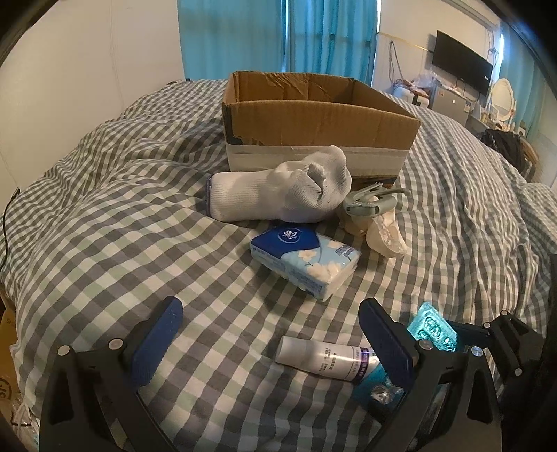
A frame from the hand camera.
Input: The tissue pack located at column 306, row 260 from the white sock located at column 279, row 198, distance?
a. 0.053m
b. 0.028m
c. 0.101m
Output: a.
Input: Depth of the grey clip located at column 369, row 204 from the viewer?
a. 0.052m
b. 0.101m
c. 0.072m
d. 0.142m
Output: d.
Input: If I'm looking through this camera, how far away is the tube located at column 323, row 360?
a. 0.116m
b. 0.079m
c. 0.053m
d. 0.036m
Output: a.
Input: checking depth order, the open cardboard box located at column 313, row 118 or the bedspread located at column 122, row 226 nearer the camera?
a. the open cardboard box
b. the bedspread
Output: b.
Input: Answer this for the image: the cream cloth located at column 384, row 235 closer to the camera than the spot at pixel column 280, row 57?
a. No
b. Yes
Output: b.
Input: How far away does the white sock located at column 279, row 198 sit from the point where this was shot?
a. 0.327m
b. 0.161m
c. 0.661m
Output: b.
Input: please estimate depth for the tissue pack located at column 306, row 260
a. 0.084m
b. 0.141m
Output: b.
